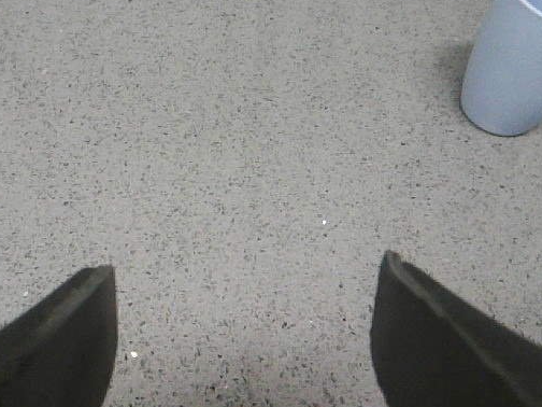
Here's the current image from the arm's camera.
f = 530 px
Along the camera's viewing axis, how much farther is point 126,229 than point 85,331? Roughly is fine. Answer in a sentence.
Point 126,229 sits 220 mm further back.

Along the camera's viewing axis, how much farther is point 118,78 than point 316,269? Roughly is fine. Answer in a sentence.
Point 118,78 sits 64 mm further back.

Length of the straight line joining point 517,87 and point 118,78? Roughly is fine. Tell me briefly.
Somewhere around 267 mm.

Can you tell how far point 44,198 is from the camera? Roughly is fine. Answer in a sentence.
I'd estimate 322 mm.

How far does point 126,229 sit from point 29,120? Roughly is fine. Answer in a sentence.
It's about 112 mm.

